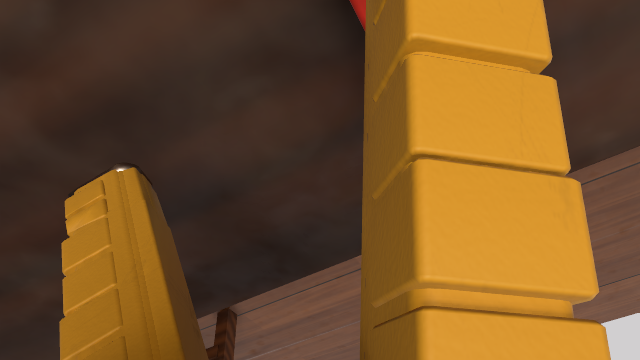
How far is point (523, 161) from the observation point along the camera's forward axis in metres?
0.049

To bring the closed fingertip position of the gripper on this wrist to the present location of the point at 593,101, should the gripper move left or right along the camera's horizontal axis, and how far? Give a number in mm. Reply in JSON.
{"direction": "right", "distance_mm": 90}

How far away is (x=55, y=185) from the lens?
18.8 cm

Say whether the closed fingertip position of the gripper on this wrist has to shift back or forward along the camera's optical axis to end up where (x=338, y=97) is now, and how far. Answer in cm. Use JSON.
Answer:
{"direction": "forward", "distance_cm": 2.7}

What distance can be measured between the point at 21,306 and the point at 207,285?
0.092 meters

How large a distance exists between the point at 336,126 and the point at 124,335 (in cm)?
10.1

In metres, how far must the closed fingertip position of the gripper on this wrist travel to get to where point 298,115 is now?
0.033

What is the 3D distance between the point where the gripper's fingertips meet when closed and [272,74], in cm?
3.2

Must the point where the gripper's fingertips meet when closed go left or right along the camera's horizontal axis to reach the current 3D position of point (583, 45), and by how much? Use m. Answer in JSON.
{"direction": "right", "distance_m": 0.078}

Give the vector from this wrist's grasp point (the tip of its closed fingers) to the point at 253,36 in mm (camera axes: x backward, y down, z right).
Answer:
(-10, -25, -24)

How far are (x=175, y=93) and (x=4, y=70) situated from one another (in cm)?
5.1

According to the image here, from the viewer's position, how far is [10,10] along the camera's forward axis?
141 millimetres

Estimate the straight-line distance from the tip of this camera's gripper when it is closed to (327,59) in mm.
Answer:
26

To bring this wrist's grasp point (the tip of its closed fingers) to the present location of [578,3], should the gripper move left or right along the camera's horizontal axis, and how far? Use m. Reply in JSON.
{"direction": "right", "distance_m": 0.072}

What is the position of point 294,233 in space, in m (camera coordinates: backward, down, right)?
(-0.214, 0.023, -0.011)

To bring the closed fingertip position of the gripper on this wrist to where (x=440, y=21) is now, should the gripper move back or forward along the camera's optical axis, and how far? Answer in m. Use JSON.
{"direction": "back", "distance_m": 0.086}

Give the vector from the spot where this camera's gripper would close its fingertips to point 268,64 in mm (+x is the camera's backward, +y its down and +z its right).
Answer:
(-17, -18, -20)

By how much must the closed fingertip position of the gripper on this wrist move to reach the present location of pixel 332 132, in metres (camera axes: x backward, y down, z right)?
(-0.037, 0.001, 0.000)

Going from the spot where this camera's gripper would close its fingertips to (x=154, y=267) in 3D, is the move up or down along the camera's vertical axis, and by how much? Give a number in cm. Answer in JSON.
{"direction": "down", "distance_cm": 3.7}

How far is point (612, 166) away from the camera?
4.044 feet
